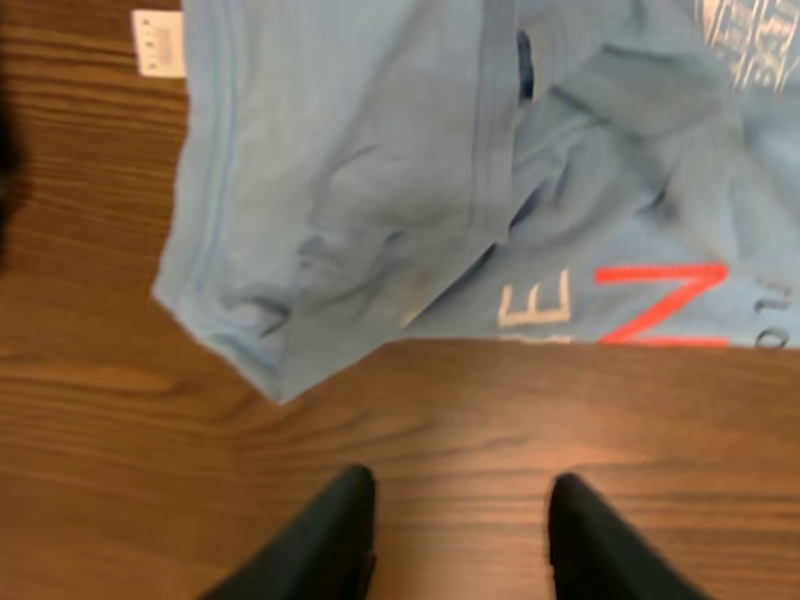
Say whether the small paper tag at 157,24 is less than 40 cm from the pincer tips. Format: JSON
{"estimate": true}

